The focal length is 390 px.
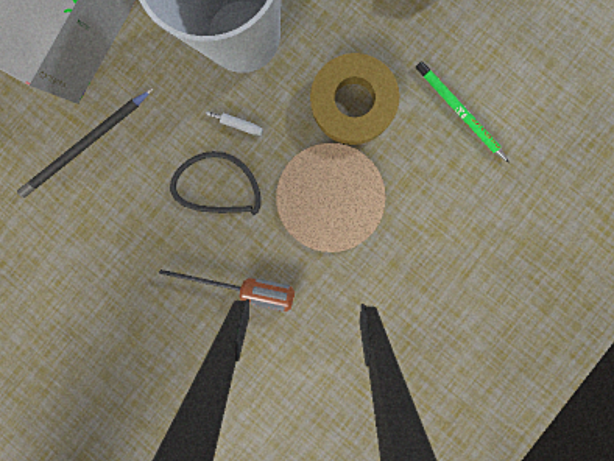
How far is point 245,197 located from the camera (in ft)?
1.060

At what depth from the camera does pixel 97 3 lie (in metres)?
0.280

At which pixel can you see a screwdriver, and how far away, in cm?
[253,290], 30.8 cm

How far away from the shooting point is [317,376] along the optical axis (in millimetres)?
332

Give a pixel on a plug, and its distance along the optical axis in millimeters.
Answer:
(237, 123), 310 millimeters

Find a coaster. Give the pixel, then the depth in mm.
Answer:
(331, 197), 315 mm

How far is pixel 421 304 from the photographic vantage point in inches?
12.68

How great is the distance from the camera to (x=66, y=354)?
34.3 centimetres

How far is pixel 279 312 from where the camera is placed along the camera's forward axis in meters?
0.329

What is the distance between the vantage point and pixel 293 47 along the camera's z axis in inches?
12.22

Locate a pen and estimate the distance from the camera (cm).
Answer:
(460, 109), 30.0 cm

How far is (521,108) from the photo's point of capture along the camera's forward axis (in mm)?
304
